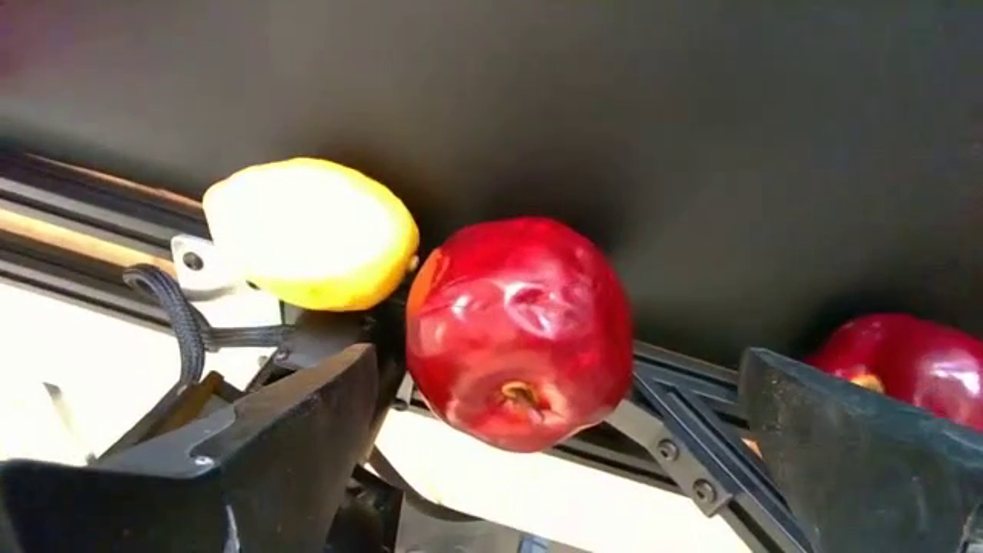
<question>On a slide of this picture viewed from its reverse side, which way from the lemon at x=312, y=232 is the dark red apple at x=519, y=332, left or right?</question>
<answer>left</answer>
<question>Shifting my gaze from the dark red apple at x=519, y=332 to the lemon at x=312, y=232 in this shot, do my eyes move left or right?</question>
<answer>left</answer>
<question>If this picture were rotated 90 degrees counterclockwise, which of the dark red apple at x=519, y=332 or the lemon at x=312, y=232 would be further left?</question>
<answer>the lemon</answer>
